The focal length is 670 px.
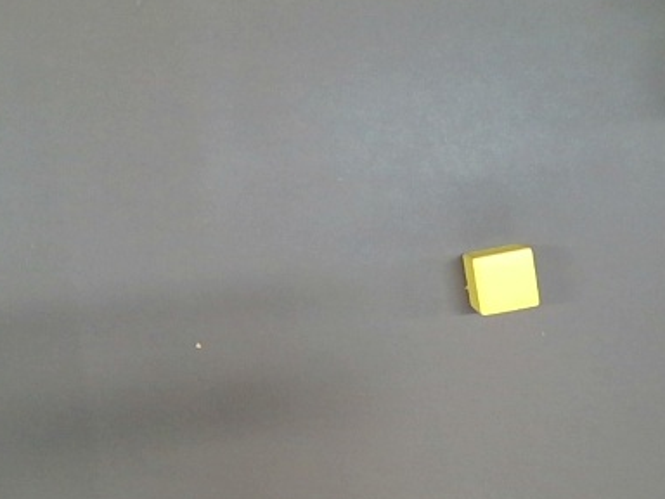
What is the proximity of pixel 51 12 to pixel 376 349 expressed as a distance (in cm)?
40.4

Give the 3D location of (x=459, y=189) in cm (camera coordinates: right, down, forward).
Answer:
(11.2, -5.2, 59.3)

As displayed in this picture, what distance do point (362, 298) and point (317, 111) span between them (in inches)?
6.62

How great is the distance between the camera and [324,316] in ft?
1.978

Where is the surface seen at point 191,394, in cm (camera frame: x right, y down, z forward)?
(-13.0, 13.4, 61.0)

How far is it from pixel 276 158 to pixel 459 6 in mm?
202

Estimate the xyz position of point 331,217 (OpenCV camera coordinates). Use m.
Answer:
(-0.001, -0.027, 0.597)

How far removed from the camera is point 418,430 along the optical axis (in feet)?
1.998

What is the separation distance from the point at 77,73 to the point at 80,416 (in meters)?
0.307

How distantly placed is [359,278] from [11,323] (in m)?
0.320

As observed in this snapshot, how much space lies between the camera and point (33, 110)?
0.594 m

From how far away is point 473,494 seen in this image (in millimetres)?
613

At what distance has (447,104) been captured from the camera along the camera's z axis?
0.588 m

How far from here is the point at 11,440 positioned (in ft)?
2.022

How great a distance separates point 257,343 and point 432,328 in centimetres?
15.9

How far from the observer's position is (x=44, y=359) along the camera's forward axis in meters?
0.610

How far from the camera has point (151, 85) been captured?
591mm

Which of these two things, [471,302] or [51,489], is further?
[51,489]

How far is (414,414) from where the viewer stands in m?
0.608
